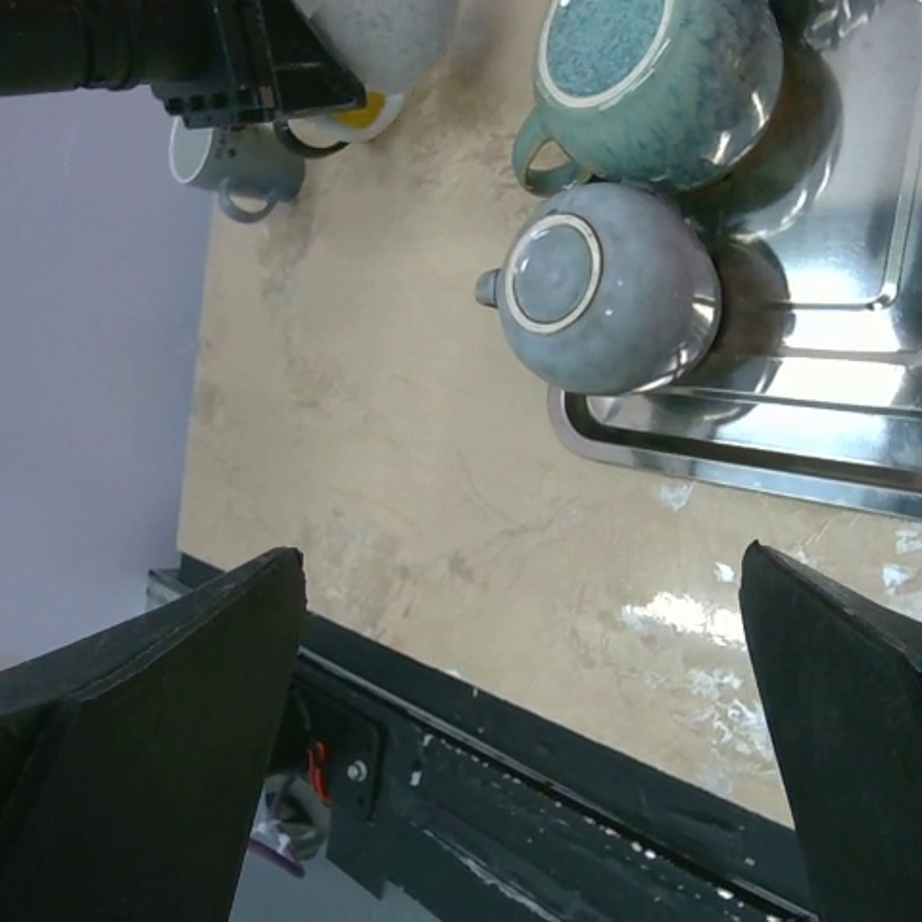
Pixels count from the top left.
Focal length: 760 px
### Is it the mug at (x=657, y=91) or the handle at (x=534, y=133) that is closer to the gripper's fingertips?
[1] the mug
[2] the handle
1

### In the image, going from the metal tray at (x=919, y=356) to the handle, is the direction up or down?
[1] down
[2] up
2

### Picture the camera frozen in place: which way must the metal tray at (x=919, y=356) move to reach the horizontal centre of the image?
[1] left
[2] right
1

